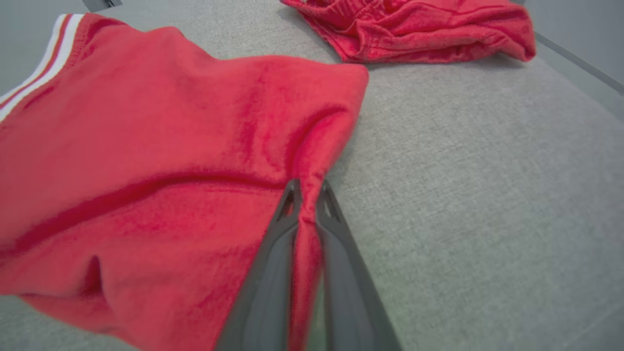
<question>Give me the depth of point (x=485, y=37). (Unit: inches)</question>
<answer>approximately 6.1 in</answer>
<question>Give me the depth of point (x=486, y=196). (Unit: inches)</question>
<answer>approximately 4.6 in</answer>
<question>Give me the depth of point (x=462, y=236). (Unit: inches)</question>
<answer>approximately 4.2 in</answer>
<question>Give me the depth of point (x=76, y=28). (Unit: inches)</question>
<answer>approximately 5.9 in</answer>
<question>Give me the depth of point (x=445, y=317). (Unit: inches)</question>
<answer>approximately 3.6 in</answer>
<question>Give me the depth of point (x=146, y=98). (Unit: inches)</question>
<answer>approximately 4.4 in</answer>
